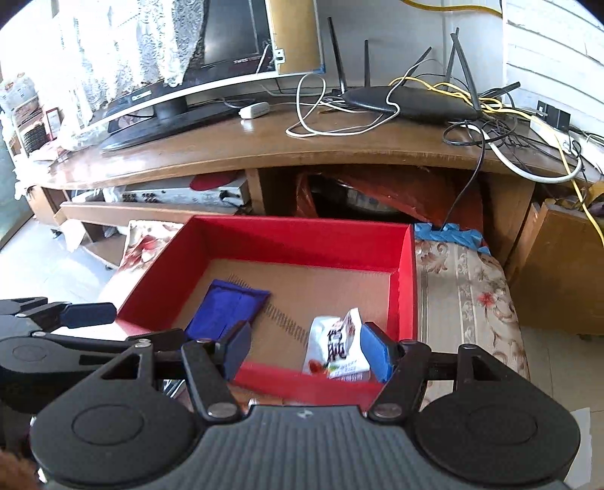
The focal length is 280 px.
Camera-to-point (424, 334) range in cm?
26.7 cm.
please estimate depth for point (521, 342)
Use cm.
23.2 cm.
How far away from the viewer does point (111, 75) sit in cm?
49.1 cm.
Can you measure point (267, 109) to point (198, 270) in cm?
35.5 cm.
